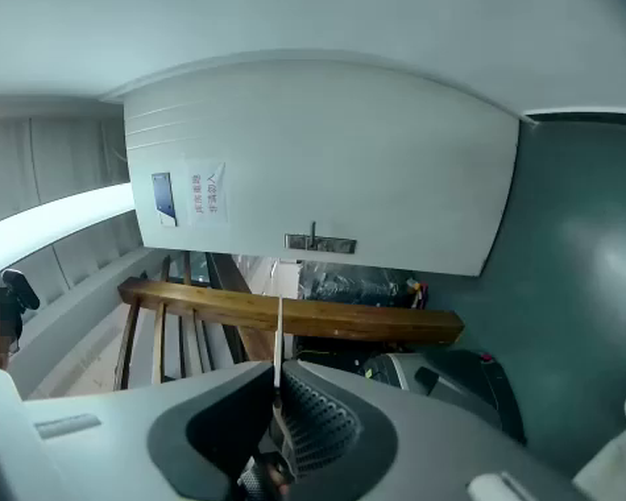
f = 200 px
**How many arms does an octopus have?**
Eight arms

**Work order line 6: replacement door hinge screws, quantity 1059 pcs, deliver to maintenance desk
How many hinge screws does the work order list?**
1059 pcs

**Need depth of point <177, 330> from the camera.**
230.5 centimeters

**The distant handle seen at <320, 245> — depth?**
95.7 centimeters

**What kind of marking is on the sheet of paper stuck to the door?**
It has red Chinese characters printed on a pale background.

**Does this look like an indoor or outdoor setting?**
It looks like an indoor setting, by an open doorway with stored items.

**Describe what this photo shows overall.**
A wide, curved camera view shows a pale door standing open, with a long piece of brown wood and other stored items near its edge. Parts of a dark and grey gripper fill the bottom of the view. A teal-green area is on the right, and a bright strip of light is on the left.

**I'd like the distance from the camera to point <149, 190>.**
83.7 centimeters

